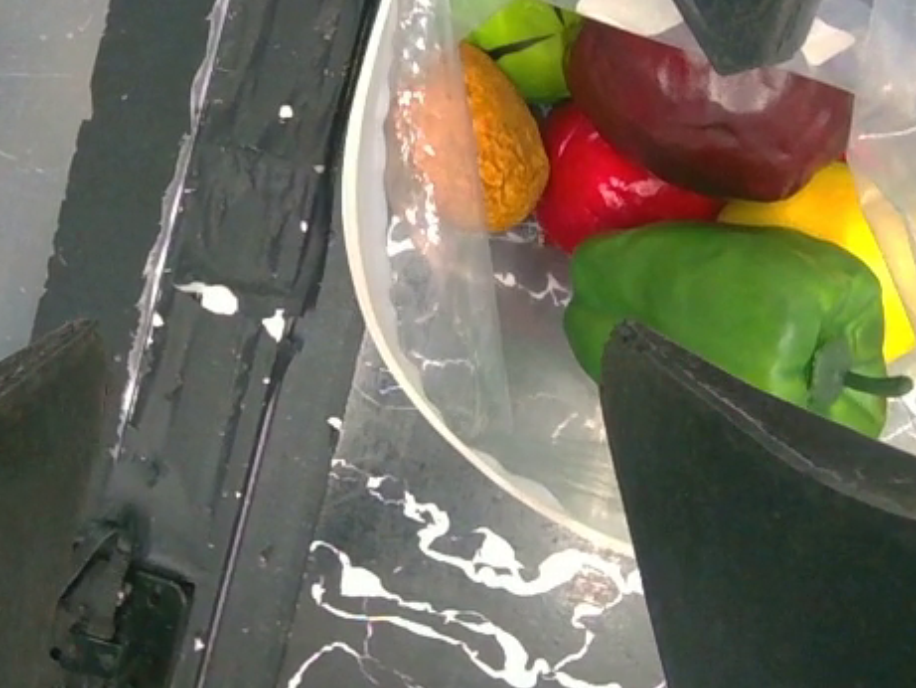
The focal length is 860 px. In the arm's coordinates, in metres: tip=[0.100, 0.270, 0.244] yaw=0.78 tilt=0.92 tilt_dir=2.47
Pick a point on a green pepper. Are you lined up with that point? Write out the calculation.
Green pepper: pixel (762, 299)
Where the gripper would land, going straight down: (376, 320)
Error right in the picture ≈ 0.090 m
Error up in the picture ≈ 0.003 m
Picture right, in the arm's axes = (cos(yaw), sin(yaw)) = (cos(0.78), sin(0.78)) = (0.711, 0.703)
Picture up, in the arm's axes = (-sin(yaw), cos(yaw)) = (-0.703, 0.711)
Move = error right · picture right + error up · picture up = 0.090 · (0.711, 0.703) + 0.003 · (-0.703, 0.711) = (0.062, 0.065) m
Target = tip + move = (0.100, 0.270) + (0.062, 0.065) = (0.162, 0.335) m
Length of the move = √(0.062² + 0.065²) = 0.090 m
Lined up (within 0.02 m)? 0.090 ≥ 0.02, so no
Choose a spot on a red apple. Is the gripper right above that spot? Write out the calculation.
Red apple: pixel (605, 195)
Where the gripper would land, going straight down: (376, 320)
Error right in the picture ≈ 0.061 m
Error up in the picture ≈ 0.034 m
Picture right, in the arm's axes = (cos(yaw), sin(yaw)) = (cos(0.78), sin(0.78)) = (0.711, 0.703)
Picture up, in the arm's axes = (-sin(yaw), cos(yaw)) = (-0.703, 0.711)
Move = error right · picture right + error up · picture up = 0.061 · (0.711, 0.703) + 0.034 · (-0.703, 0.711) = (0.019, 0.067) m
Target = tip + move = (0.100, 0.270) + (0.019, 0.067) = (0.119, 0.337) m
Length of the move = √(0.019² + 0.067²) = 0.070 m
Lined up (within 0.02 m)? 0.070 ≥ 0.02, so no
